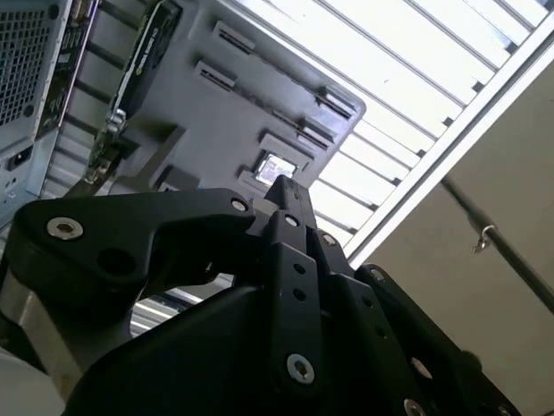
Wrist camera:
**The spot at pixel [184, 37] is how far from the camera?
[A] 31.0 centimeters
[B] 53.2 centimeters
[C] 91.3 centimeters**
A

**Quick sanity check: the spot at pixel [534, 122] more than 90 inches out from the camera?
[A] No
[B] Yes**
A

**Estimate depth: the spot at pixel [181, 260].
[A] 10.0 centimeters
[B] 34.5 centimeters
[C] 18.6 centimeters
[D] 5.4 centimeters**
A

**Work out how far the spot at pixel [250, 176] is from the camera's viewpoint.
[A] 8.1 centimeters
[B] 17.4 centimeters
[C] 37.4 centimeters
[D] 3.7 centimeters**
C

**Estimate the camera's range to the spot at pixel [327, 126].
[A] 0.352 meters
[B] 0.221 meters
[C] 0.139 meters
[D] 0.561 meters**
A

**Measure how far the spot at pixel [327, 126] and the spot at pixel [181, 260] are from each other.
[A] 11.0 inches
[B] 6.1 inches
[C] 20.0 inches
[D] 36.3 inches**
A

